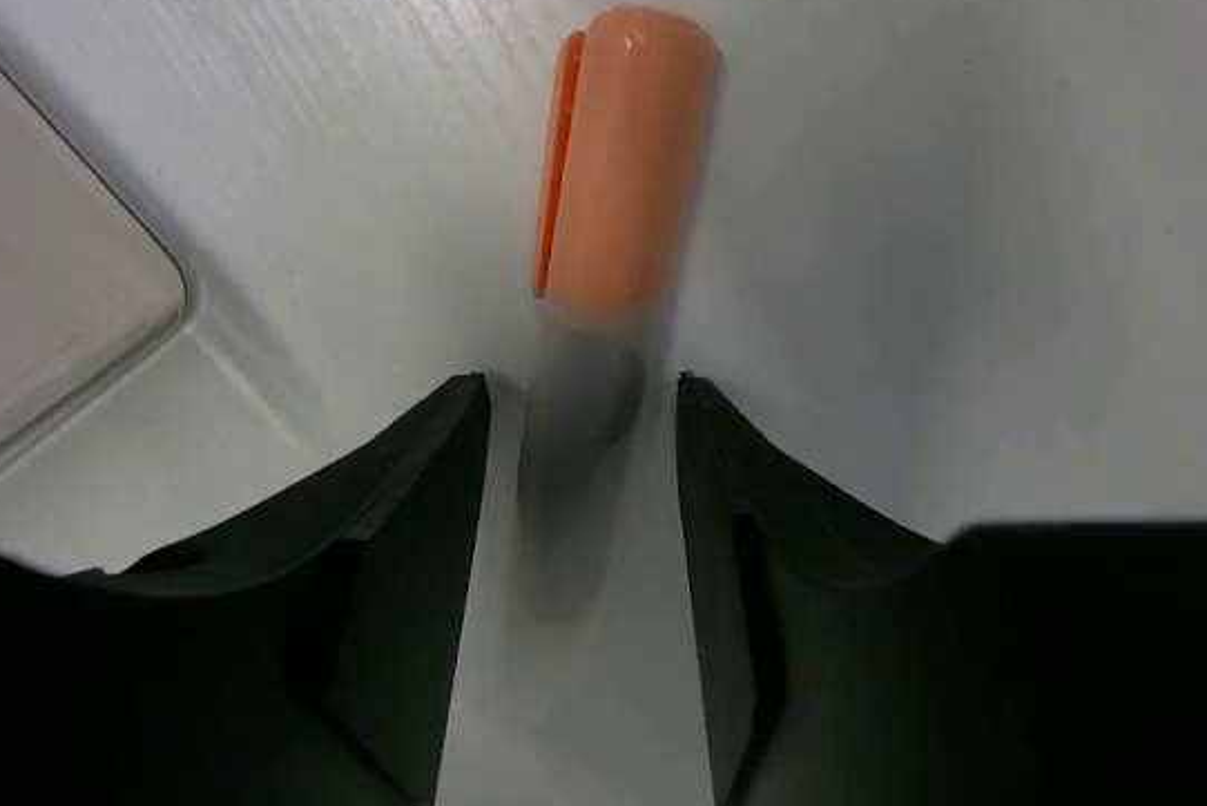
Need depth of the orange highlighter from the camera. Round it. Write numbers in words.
eleven centimetres
